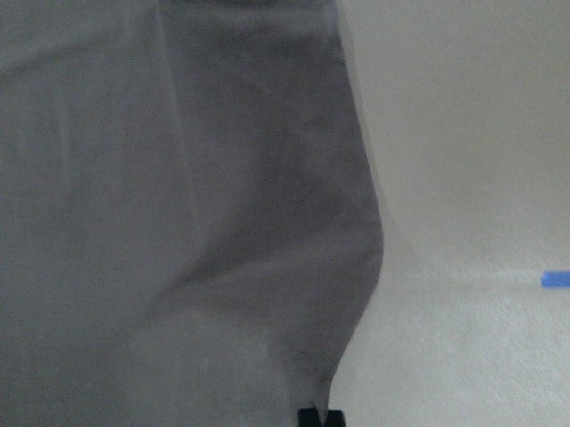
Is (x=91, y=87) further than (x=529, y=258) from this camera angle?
Yes

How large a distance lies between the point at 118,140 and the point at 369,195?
0.579 feet

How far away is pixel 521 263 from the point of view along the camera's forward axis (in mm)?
240

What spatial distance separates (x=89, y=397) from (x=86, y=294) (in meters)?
0.079

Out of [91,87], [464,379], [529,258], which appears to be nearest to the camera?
[529,258]

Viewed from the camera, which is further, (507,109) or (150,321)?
(150,321)

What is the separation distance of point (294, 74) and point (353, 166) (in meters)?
0.067

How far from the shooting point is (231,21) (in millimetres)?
252

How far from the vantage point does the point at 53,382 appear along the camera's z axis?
1.027ft

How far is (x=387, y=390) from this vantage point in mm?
280

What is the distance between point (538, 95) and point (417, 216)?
9.1 cm

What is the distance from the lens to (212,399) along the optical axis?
0.931 ft

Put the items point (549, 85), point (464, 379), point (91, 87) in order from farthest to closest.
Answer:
point (91, 87)
point (464, 379)
point (549, 85)

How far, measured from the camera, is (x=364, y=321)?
272 mm

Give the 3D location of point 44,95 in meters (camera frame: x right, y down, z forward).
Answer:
(-0.175, -0.085, 0.297)

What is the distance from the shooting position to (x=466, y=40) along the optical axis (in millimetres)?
222

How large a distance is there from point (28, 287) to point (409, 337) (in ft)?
0.920

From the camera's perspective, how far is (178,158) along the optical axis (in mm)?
277

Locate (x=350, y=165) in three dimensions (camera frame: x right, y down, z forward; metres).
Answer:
(0.040, -0.029, 0.253)

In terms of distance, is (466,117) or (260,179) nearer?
(466,117)

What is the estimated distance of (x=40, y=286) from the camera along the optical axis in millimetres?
310

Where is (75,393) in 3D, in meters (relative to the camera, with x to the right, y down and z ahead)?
(-0.159, 0.137, 0.310)

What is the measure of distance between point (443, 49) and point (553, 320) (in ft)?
0.559
